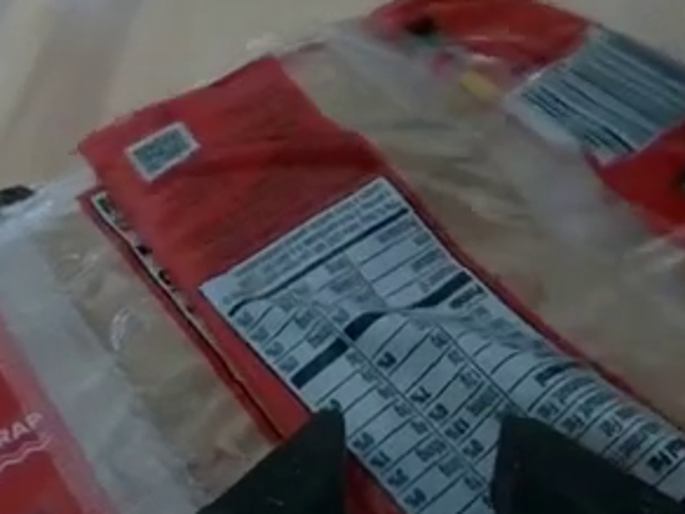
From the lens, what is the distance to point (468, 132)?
5.85 inches

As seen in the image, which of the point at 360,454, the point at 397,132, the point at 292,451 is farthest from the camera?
the point at 397,132

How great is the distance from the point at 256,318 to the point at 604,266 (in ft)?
0.192

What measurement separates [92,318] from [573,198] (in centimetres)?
8.8

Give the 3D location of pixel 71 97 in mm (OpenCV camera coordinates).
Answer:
(-68, -40, 197)

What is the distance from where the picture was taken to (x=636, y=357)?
11.3cm

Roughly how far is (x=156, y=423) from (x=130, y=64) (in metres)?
0.111

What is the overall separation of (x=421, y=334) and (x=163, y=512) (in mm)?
49

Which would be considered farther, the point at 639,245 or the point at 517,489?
the point at 639,245

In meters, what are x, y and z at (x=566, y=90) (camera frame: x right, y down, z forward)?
(0.044, -0.032, 0.150)

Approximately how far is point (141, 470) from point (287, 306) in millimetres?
35

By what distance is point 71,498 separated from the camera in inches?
4.56

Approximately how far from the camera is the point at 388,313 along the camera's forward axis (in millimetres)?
125

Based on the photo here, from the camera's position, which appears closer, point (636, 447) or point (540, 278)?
point (636, 447)

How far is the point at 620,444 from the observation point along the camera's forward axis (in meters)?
0.104

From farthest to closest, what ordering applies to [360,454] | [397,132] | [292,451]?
[397,132]
[360,454]
[292,451]

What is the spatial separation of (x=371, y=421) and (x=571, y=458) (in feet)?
0.117

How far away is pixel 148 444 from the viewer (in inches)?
4.72

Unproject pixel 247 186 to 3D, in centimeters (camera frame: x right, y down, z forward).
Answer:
(-1.8, -1.3, 15.0)

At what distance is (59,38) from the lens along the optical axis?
8.43 inches

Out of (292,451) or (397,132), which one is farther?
(397,132)

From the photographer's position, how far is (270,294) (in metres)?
0.132

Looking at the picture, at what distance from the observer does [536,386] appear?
0.370 feet
